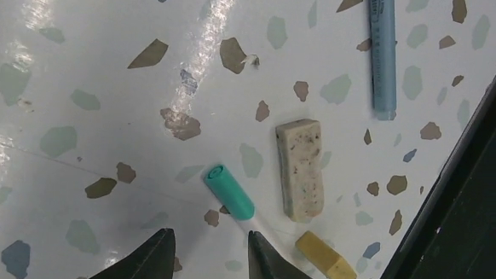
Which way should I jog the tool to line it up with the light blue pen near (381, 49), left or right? The side of the gripper that the light blue pen near (381, 49) is on is the right.
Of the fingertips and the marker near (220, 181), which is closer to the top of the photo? The marker near (220, 181) is closer to the top edge than the fingertips.
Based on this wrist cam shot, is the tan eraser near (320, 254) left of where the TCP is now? no
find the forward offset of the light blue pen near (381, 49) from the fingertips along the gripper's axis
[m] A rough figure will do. The remaining forward travel before the fingers are even with the light blue pen near (381, 49) is 0.09 m.
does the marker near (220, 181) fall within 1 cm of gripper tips no
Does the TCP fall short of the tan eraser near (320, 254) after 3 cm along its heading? no
